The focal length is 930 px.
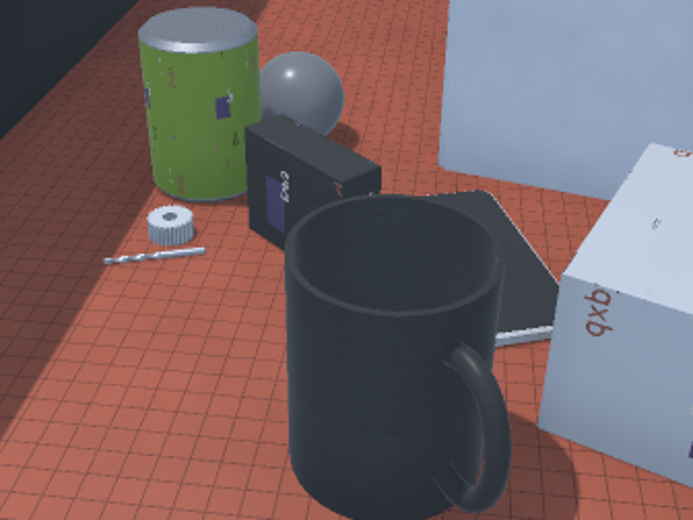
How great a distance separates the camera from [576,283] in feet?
1.28

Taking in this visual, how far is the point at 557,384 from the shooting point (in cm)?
42.1

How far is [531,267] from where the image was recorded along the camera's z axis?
536 millimetres

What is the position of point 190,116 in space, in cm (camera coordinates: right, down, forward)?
(-9.6, -8.9, 56.9)

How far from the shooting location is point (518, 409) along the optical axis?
0.45m

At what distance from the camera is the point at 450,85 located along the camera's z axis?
614 millimetres

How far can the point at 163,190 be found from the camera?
61.0cm

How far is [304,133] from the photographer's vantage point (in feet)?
1.76

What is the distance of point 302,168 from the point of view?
51.2 centimetres

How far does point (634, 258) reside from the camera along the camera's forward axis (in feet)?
1.31
